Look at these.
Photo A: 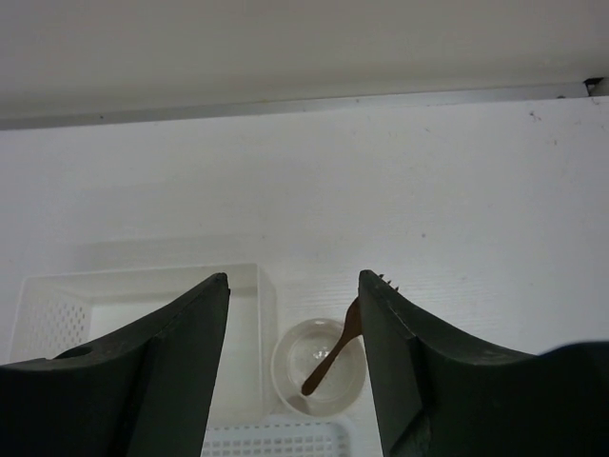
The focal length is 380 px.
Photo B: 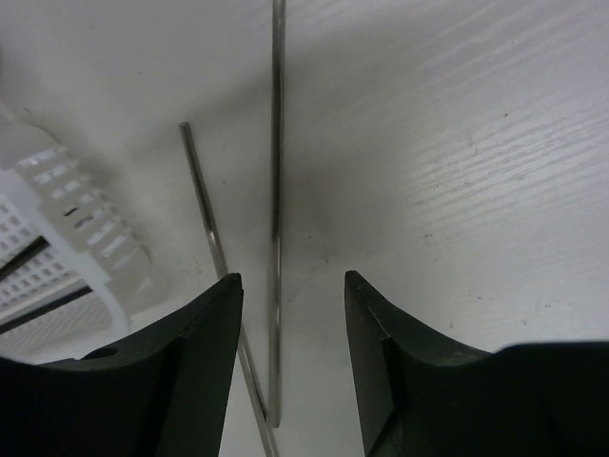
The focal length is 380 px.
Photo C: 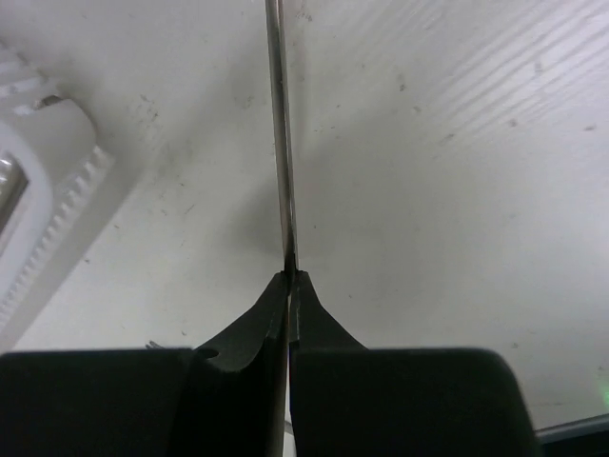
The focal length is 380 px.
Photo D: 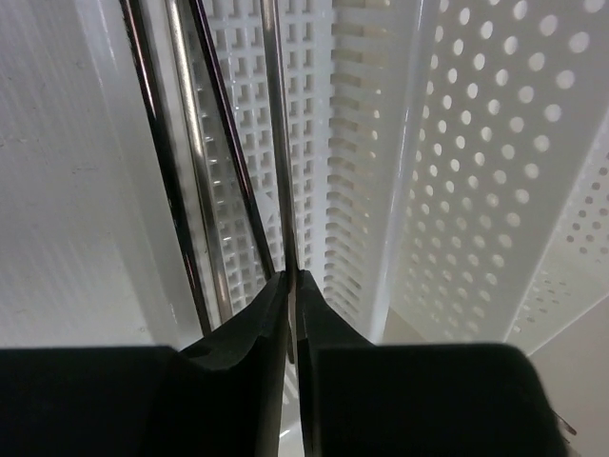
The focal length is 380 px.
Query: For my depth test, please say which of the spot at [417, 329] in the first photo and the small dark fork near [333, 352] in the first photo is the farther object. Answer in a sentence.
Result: Of the spot at [417, 329] in the first photo and the small dark fork near [333, 352] in the first photo, the one sitting further away is the small dark fork near [333, 352] in the first photo.
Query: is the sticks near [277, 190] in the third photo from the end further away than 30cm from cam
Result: no
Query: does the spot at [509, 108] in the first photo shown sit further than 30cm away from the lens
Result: yes
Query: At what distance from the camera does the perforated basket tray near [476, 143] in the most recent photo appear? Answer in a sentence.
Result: From the lens, the perforated basket tray near [476, 143] in the most recent photo is about 13.0cm away.
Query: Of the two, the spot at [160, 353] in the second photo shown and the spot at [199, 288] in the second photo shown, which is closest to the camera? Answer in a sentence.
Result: Comparing the spot at [160, 353] in the second photo shown and the spot at [199, 288] in the second photo shown, the smaller distance from the camera belongs to the spot at [160, 353] in the second photo shown.
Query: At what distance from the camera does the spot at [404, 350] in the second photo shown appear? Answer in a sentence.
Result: Seen from the camera, the spot at [404, 350] in the second photo shown lies at a depth of 7.1cm.
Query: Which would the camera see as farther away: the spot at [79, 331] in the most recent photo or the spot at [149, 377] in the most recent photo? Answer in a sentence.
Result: Between the spot at [79, 331] in the most recent photo and the spot at [149, 377] in the most recent photo, the one lying at greater depth is the spot at [79, 331] in the most recent photo.
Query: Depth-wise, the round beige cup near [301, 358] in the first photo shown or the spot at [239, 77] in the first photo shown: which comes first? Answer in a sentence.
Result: Of the spot at [239, 77] in the first photo shown and the round beige cup near [301, 358] in the first photo shown, the one nearer the lens is the round beige cup near [301, 358] in the first photo shown.
